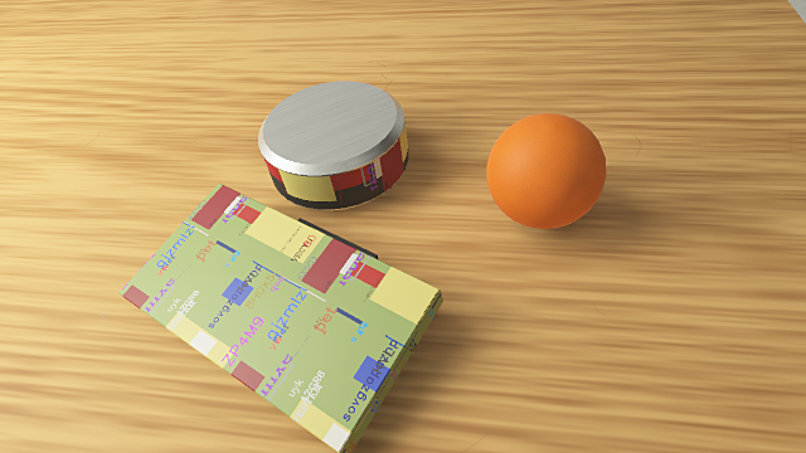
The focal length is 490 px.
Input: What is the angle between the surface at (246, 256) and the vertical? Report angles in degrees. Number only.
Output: 80
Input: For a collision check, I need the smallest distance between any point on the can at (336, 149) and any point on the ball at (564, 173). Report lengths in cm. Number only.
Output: 5.2
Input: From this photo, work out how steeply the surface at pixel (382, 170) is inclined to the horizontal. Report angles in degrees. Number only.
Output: 90
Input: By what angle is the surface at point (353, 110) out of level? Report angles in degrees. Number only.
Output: 0
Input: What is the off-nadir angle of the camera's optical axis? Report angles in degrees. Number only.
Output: 42
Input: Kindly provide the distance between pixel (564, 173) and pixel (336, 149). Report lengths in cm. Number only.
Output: 11.7
